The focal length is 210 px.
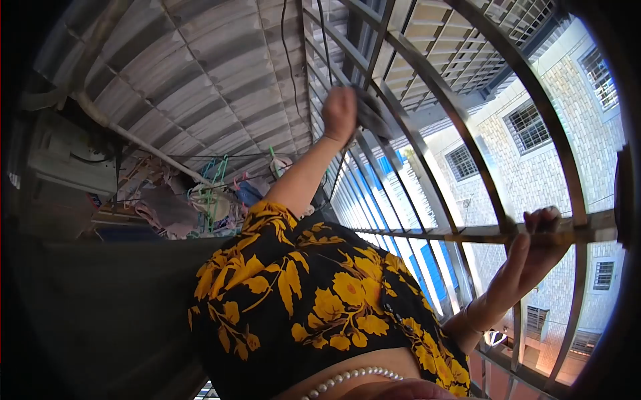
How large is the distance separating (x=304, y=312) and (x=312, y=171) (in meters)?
0.276

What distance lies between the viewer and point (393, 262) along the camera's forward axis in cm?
39.1

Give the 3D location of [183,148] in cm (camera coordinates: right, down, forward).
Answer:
(-60.7, -21.7, 76.3)

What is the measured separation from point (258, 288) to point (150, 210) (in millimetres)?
1390

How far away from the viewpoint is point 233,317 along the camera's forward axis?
0.131 meters

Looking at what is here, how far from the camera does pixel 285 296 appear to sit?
165 millimetres

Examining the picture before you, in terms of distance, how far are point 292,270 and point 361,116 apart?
327 millimetres

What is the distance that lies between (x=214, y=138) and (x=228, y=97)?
28.0cm

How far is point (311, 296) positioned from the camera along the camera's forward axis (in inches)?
6.88

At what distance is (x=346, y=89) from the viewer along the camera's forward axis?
34.9 cm

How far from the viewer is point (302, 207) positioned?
39.8cm

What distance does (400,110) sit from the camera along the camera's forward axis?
0.314 metres

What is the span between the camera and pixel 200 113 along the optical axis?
65.0 centimetres

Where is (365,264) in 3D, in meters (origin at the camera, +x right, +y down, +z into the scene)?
(0.066, 0.094, 0.271)

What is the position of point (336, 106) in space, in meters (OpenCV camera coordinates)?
(0.033, -0.170, 0.362)

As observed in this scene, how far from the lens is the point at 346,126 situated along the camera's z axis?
1.251 ft
